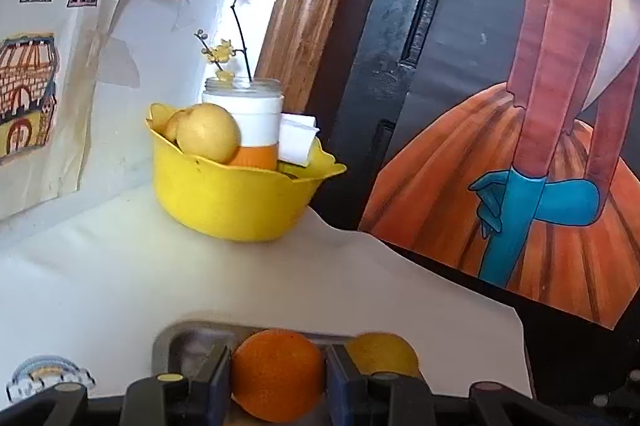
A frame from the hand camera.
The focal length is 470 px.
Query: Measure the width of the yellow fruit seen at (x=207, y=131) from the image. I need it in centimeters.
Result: That'd be about 5.6 cm.
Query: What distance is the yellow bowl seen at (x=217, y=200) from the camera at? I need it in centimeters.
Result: Approximately 43.4 cm.
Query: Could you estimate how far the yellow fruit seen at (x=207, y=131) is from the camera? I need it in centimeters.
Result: 39.2 cm from the camera.
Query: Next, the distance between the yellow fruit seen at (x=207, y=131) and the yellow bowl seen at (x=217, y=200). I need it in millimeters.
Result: I'd say 70 mm.
